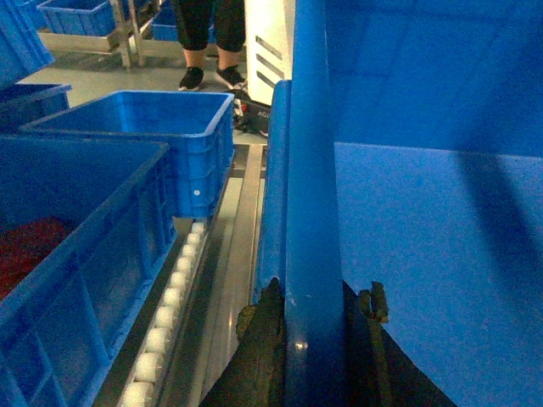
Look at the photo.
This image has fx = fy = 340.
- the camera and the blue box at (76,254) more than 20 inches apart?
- no
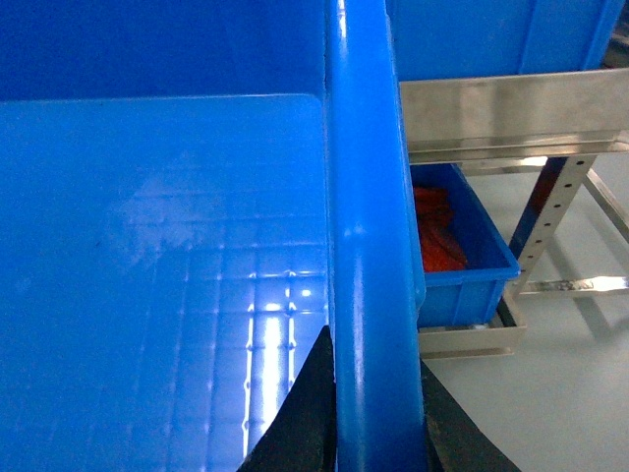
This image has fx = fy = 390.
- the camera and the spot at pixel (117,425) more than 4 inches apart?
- yes
